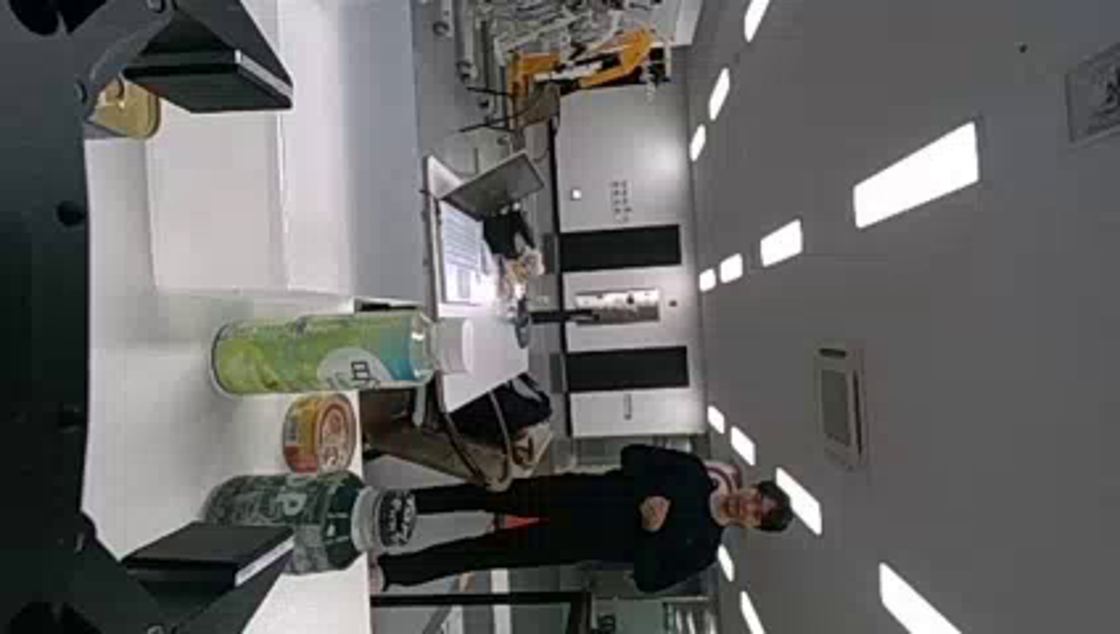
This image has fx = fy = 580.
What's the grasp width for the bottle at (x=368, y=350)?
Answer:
Approx. 5.2 cm.
